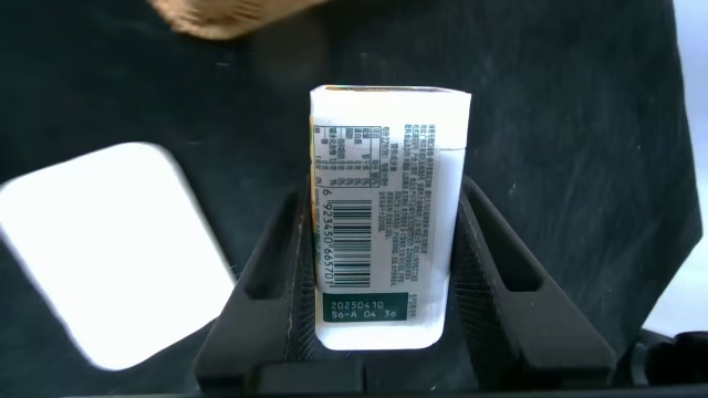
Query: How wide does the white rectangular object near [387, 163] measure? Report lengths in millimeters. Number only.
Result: 38
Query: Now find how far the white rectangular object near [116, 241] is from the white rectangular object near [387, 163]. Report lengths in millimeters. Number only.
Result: 116
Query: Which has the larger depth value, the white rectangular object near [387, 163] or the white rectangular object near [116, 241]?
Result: white rectangular object near [116, 241]
